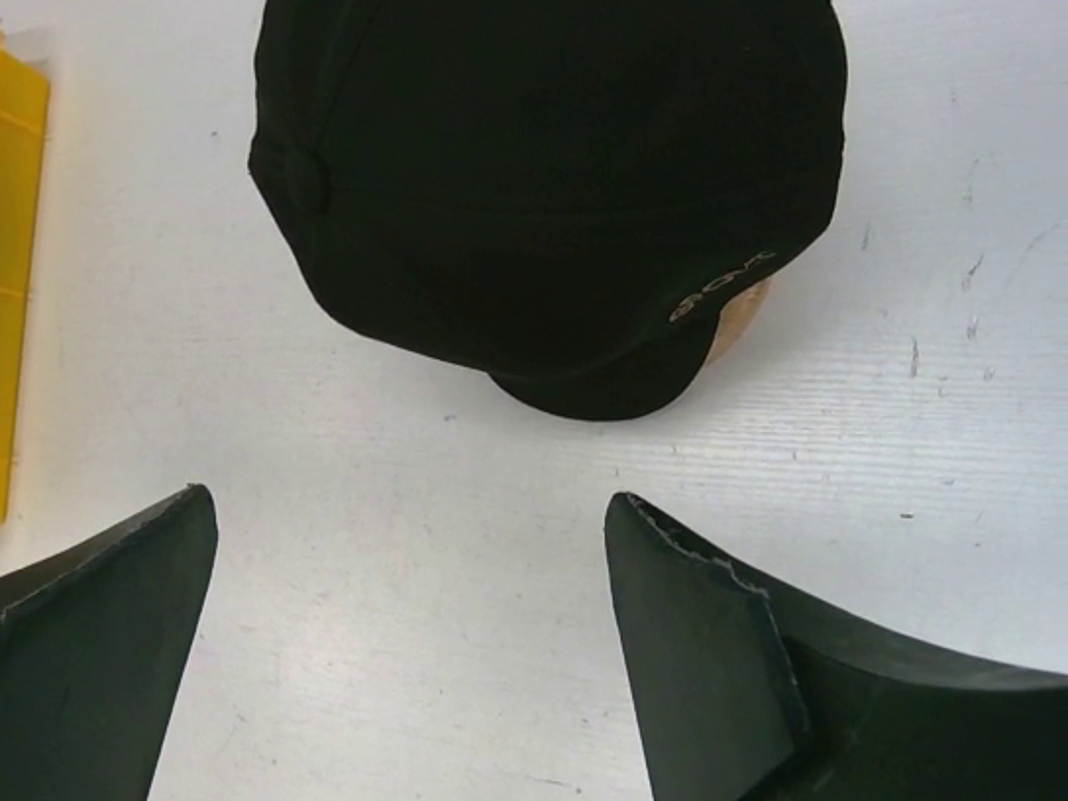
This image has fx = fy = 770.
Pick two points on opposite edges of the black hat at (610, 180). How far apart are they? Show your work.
Real size ≈ 16.8 cm
Edge pixels: (256, 180), (837, 180)
Apparent size = 837 − 256 = 581 px
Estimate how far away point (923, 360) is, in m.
0.34
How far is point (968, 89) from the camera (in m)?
0.34
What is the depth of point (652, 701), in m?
0.12
